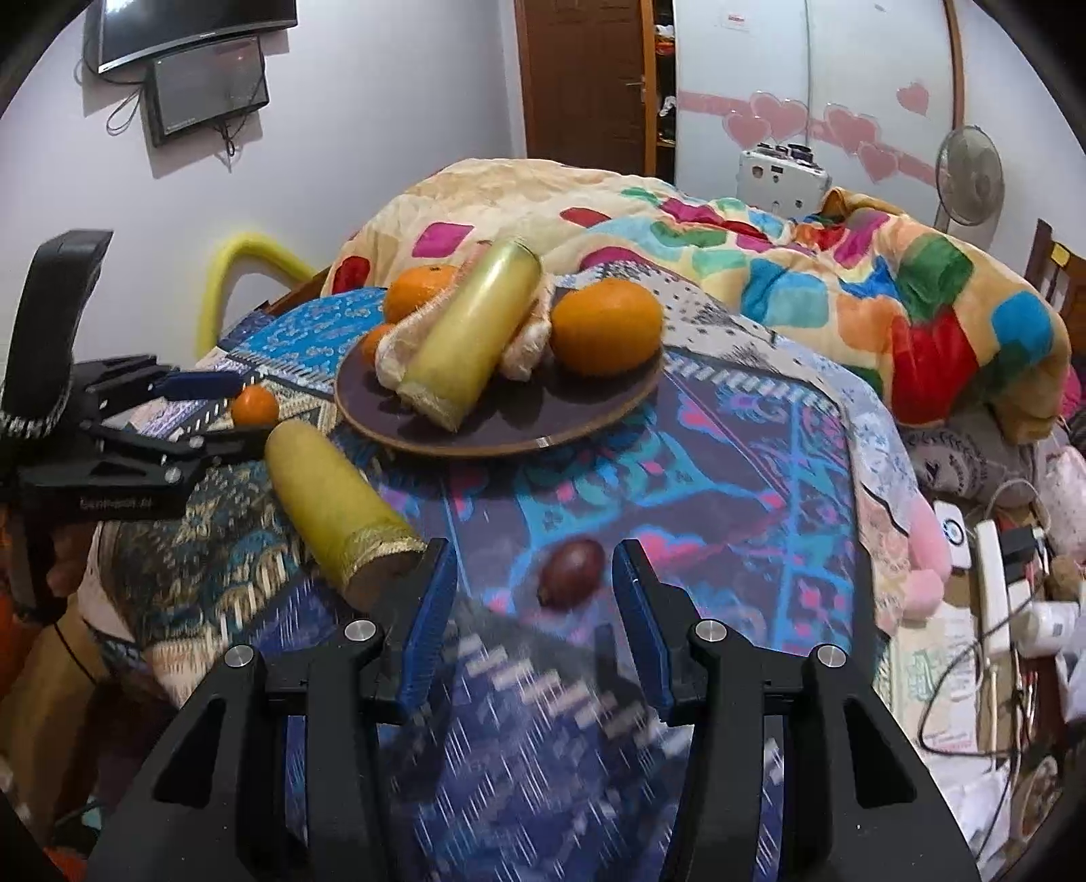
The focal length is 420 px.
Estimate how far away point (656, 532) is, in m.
0.165
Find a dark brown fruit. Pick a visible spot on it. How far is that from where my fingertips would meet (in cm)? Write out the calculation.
Where the fingertips would meet: at (534, 565), depth ≈ 12.9 cm
Dark brown fruit: at (572, 572), depth ≈ 14.2 cm
Ahead = object depth - fingertip depth = 14.2 - 12.9 = 1.3 cm
Right of the fingertips ≈ 1.3 cm
Down from the fingertips ≈ 0.6 cm
Distance = sqrt(ahead^2 + right^2 + down^2) = sqrt(1.3^2 + 1.3^2 + 0.6^2) = 1.9 cm
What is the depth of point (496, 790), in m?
0.095
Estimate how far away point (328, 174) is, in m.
1.185
